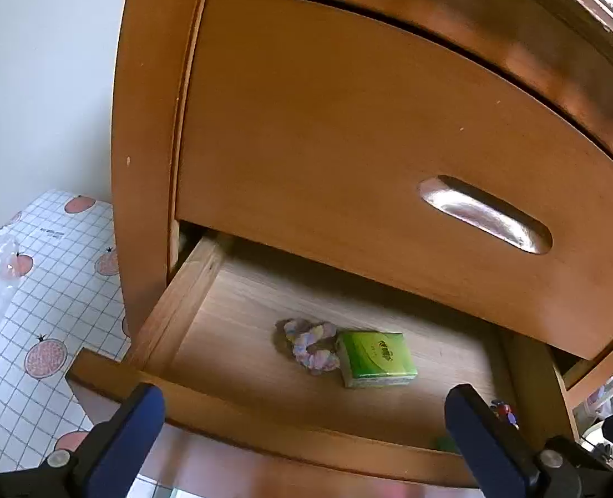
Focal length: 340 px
| pixel (572,208) camera depth | 16.4 cm. |
| more distant of pixel (589,310) / pixel (343,323) | Pixel (343,323). |
| point-to-point distance pixel (402,321)–pixel (589,310) | 19.8 cm. |
| distance from camera to pixel (478,172) | 16.9 cm. |
| range to pixel (158,62) | 15.3 cm. |
